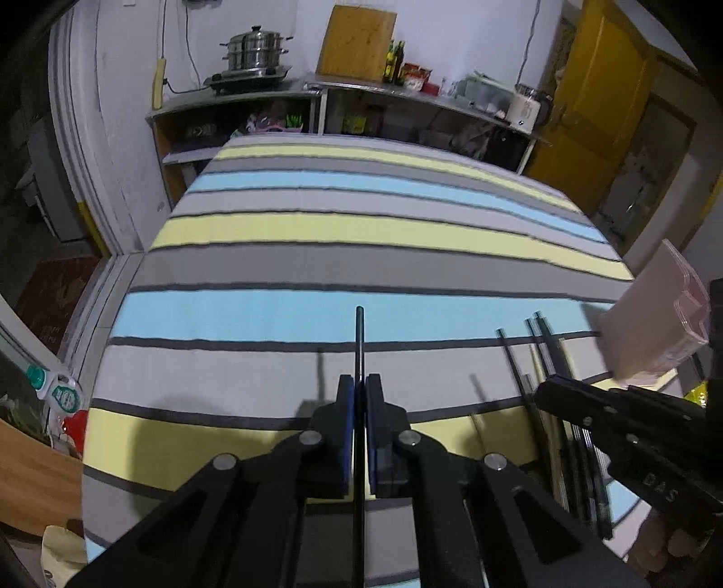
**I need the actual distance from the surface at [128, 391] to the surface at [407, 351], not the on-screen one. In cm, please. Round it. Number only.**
20

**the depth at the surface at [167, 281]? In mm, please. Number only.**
192

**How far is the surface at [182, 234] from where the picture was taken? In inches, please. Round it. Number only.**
9

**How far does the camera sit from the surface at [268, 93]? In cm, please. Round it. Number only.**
74

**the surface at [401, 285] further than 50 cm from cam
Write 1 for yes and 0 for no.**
0

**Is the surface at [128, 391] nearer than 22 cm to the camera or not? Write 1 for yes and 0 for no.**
1

